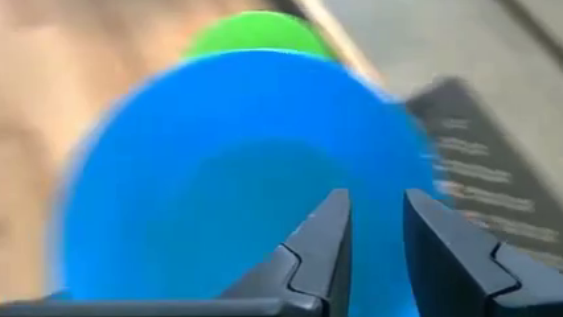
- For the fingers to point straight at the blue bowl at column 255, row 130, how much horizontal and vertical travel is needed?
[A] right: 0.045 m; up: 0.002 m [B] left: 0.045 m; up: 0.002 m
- B
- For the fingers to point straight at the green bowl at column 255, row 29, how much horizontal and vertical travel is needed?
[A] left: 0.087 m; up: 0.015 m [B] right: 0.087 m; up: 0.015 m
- A
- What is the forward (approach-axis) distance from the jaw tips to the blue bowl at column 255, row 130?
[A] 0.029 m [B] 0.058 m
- B
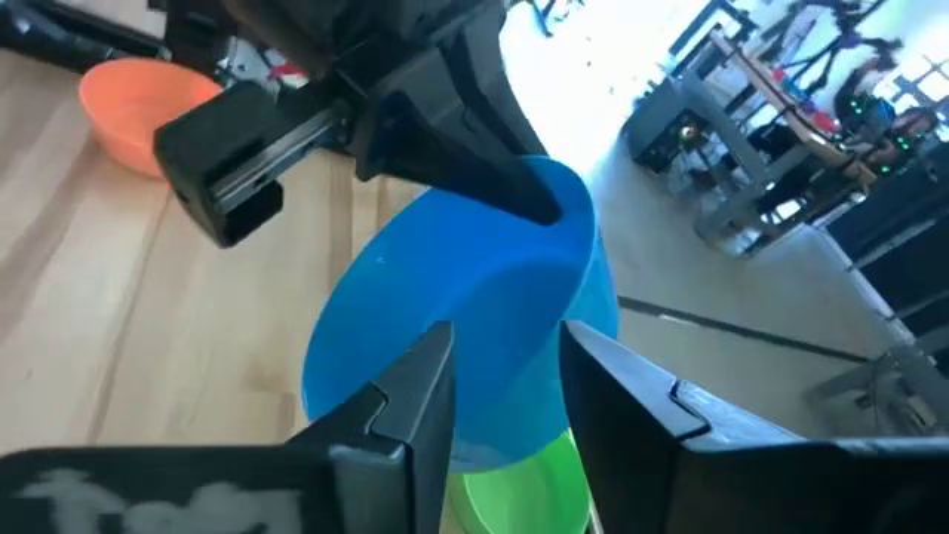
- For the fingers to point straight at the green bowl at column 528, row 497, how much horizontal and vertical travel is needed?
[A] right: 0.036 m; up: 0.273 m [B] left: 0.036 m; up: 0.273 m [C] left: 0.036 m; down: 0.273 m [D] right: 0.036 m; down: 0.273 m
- D
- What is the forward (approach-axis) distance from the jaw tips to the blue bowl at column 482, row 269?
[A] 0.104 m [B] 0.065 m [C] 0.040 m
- A
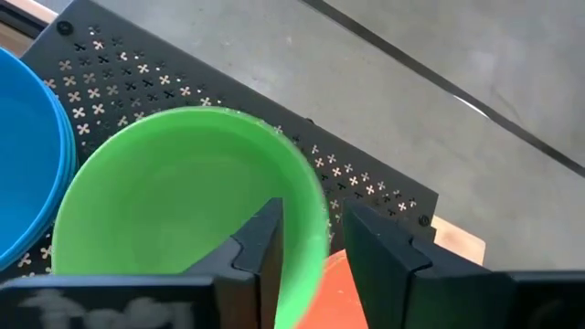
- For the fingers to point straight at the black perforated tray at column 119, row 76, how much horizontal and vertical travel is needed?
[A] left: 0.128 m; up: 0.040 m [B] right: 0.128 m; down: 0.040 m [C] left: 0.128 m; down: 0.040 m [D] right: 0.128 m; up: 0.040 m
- A
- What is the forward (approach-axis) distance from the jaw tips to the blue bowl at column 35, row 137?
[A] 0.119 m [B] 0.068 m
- B
